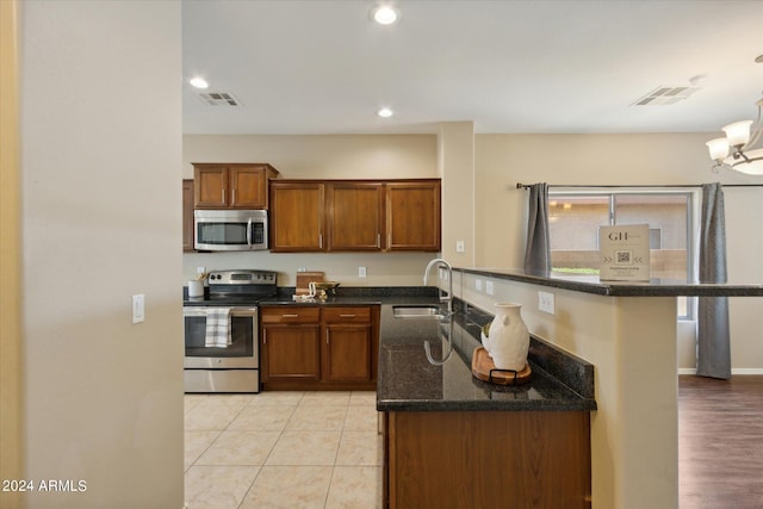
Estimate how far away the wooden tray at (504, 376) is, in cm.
126.4
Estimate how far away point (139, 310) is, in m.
1.341
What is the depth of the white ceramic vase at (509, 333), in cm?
125.6
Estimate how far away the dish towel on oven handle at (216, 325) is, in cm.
320.9
